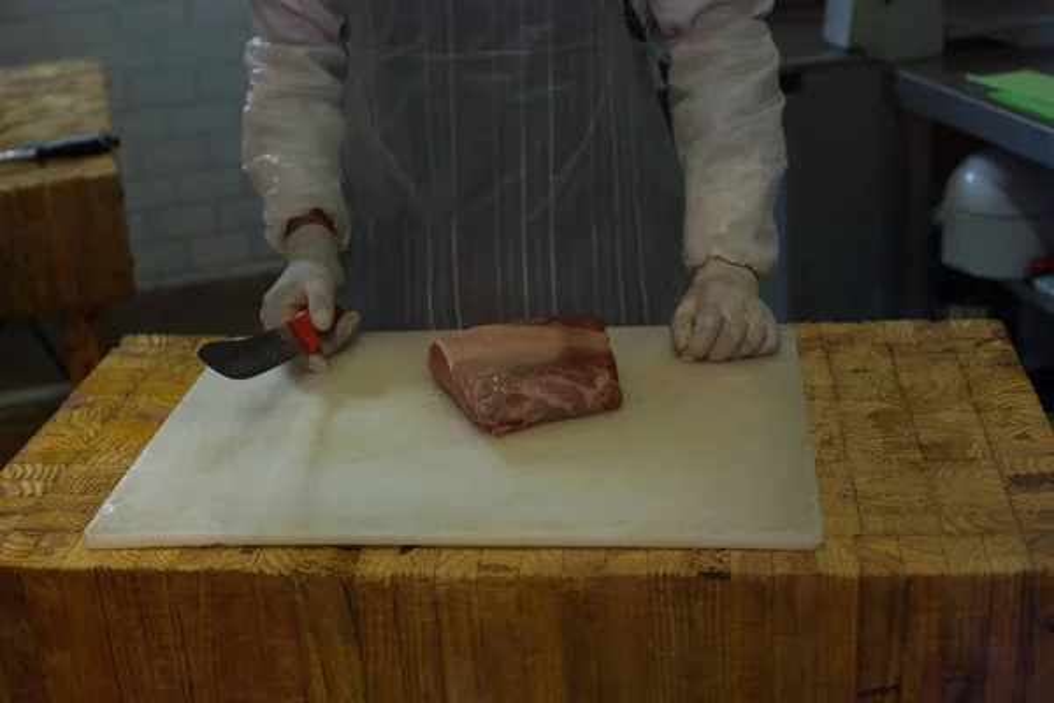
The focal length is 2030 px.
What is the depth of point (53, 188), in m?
2.977
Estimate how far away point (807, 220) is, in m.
3.521
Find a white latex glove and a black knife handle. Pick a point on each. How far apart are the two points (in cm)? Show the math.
White latex glove: at (310, 290), depth: about 234.2 cm
Black knife handle: at (78, 146), depth: about 311.2 cm
Difference in the image plane: about 50.1 cm
Depth difference = 311.2 - 234.2 = 77.0 cm
Distance = sqrt(difference in the image plane^2 + depth difference^2) = sqrt(50.1^2 + 77.0^2) = 91.9 cm
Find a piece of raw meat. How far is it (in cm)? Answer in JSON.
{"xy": [527, 371], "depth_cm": 213.6}
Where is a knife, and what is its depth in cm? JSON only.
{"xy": [269, 347], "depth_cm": 226.6}
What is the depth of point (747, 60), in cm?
242.7
